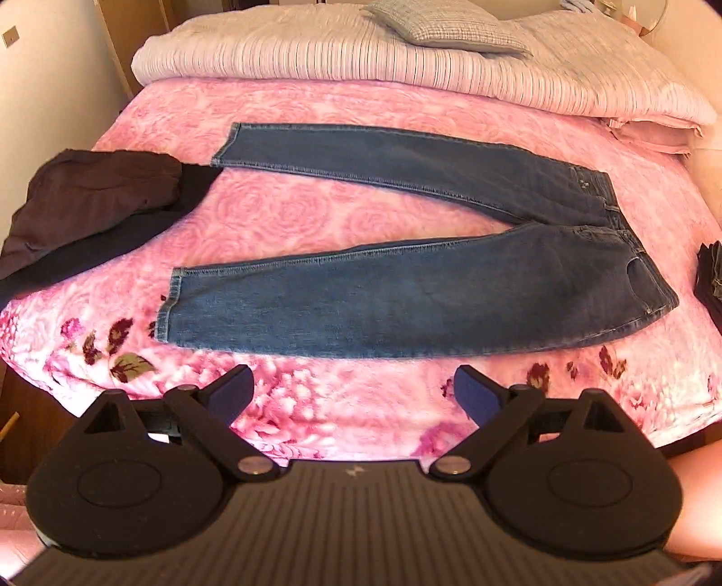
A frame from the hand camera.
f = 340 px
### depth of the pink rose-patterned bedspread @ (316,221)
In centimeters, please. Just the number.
53.8

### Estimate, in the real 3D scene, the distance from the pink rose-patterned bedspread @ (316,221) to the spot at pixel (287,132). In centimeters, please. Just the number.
26.2

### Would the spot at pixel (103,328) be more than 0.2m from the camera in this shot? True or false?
True.

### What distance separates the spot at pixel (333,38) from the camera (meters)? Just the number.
0.676

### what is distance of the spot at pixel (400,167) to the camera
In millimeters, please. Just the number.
591

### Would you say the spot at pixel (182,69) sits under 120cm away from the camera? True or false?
True.

